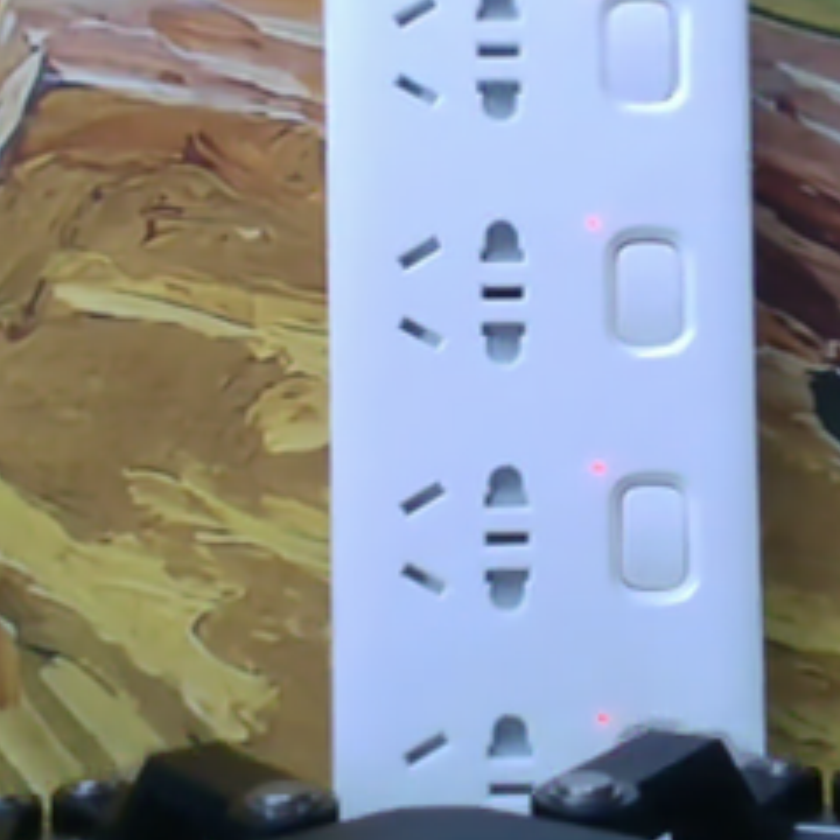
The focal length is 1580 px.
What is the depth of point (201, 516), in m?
0.30
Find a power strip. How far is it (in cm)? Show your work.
Position in the image: (537, 334)
Opposite edges: (330, 338), (750, 334)
Apparent size = √((750 - 330)² + (338 - 334)²) = 420 px
Real size ≈ 7.2 cm
Distance from the camera = focal length × real size / apparent size = 1580 × 7.2 / 420 = 27.1 cm
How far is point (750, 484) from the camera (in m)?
0.27
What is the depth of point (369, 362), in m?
0.27
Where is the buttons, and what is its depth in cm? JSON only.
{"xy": [645, 302], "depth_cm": 27.1}
